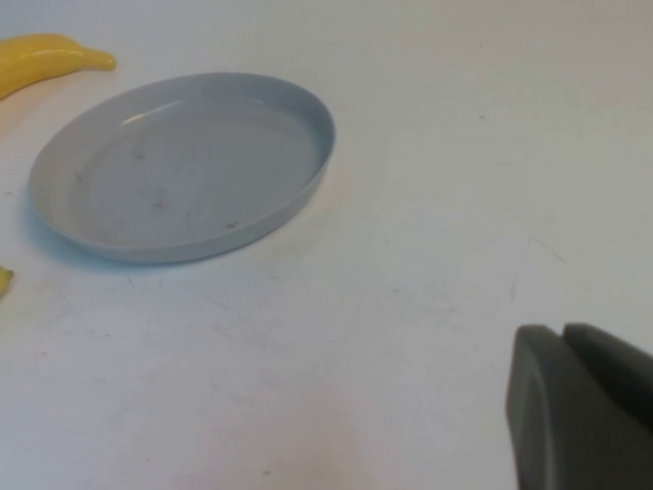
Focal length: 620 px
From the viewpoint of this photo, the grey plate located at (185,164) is 39.6 centimetres away.
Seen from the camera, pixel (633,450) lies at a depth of 7.3 centimetres.
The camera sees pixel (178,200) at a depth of 37.0 centimetres.
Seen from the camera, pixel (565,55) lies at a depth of 46.2 centimetres.
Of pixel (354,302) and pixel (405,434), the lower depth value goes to pixel (405,434).
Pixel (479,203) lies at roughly 34.7 centimetres from the camera.
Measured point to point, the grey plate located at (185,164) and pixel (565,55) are 29.0 centimetres apart.
